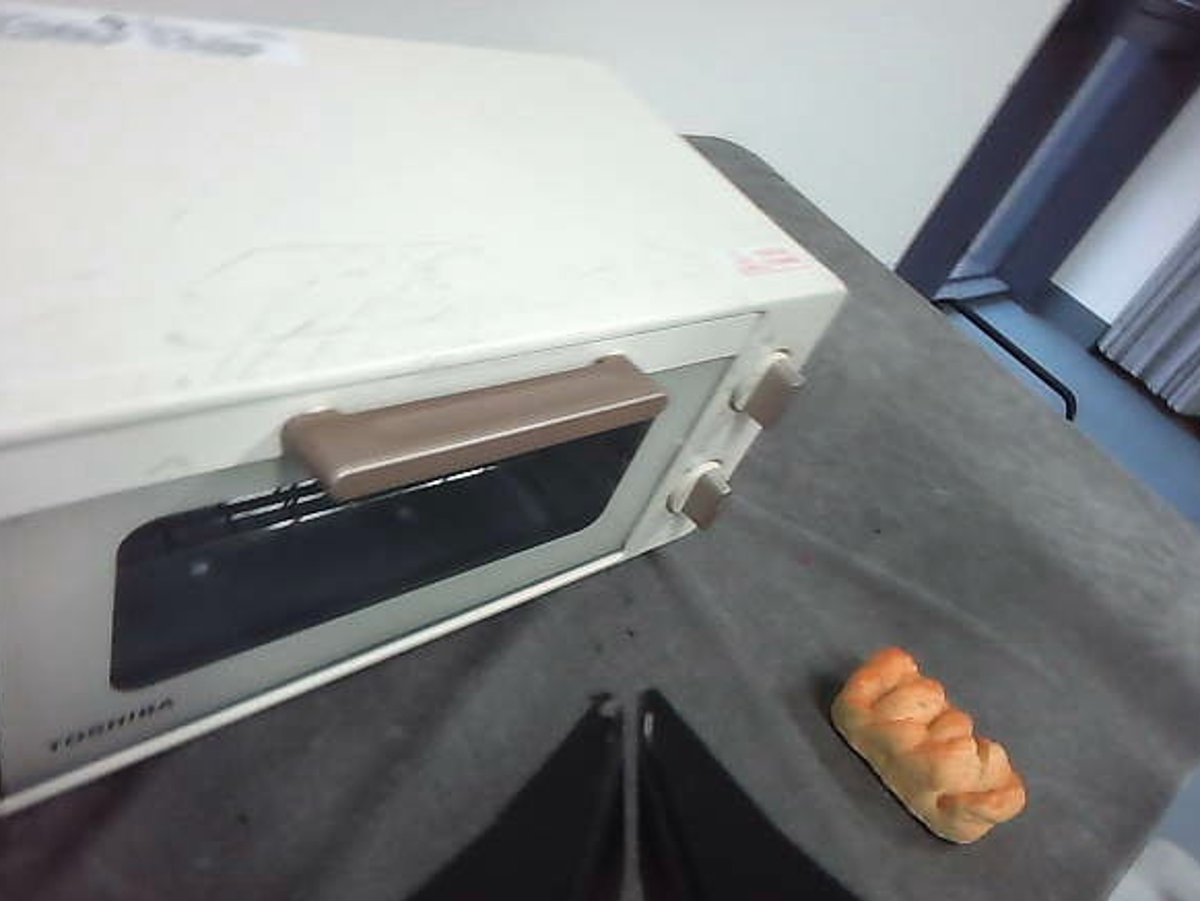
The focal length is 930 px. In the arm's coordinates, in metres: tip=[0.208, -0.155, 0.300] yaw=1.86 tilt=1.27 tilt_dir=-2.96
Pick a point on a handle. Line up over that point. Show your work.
Handle: pixel (372, 452)
Where the gripper would land: below the picture
Error right in the picture: about -0.052 m
Error up in the picture: about 0.134 m
Picture right, in the arm's axes = (cos(yaw), sin(yaw)) = (cos(1.86), sin(1.86)) = (-0.285, 0.958)
Picture up, in the arm's axes = (-sin(yaw), cos(yaw)) = (-0.958, -0.285)
Move = error right * picture right + error up * picture up = -0.052 * (-0.285, 0.958) + 0.134 * (-0.958, -0.285) = (-0.114, -0.088) m
Goal = tip + move = (0.208, -0.155) + (-0.114, -0.088) = (0.094, -0.243) m
Length of the move = sqrt((-0.114)^2 + (-0.088)^2) = 0.144 m
Lined up before the move (within 0.02 m)? 0.144 >= 0.02, so no
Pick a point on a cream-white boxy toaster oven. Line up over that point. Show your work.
Cream-white boxy toaster oven: pixel (365, 339)
Where the gripper would land: below the picture
Error right in the picture: about -0.063 m
Error up in the picture: about 0.167 m
Picture right, in the arm's axes = (cos(yaw), sin(yaw)) = (cos(1.86), sin(1.86)) = (-0.285, 0.958)
Picture up, in the arm's axes = (-sin(yaw), cos(yaw)) = (-0.958, -0.285)
Move = error right * picture right + error up * picture up = -0.063 * (-0.285, 0.958) + 0.167 * (-0.958, -0.285) = (-0.142, -0.108) m
Goal = tip + move = (0.208, -0.155) + (-0.142, -0.108) = (0.066, -0.263) m
Length of the move = sqrt((-0.142)^2 + (-0.108)^2) = 0.178 m
Lined up before the move (within 0.02 m)? 0.178 >= 0.02, so no
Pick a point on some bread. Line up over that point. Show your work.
Bread: pixel (953, 778)
Where the gripper would land: below the picture
Error right in the picture: about 0.250 m
Error up in the picture: about 0.201 m
Picture right, in the arm's axes = (cos(yaw), sin(yaw)) = (cos(1.86), sin(1.86)) = (-0.285, 0.958)
Picture up, in the arm's axes = (-sin(yaw), cos(yaw)) = (-0.958, -0.285)
Move = error right * picture right + error up * picture up = 0.250 * (-0.285, 0.958) + 0.201 * (-0.958, -0.285) = (-0.264, 0.182) m
Goal = tip + move = (0.208, -0.155) + (-0.264, 0.182) = (-0.056, 0.027) m
Length of the move = sqrt((-0.264)^2 + 0.182^2) = 0.321 m
Lined up before the move (within 0.02 m)? 0.321 >= 0.02, so no
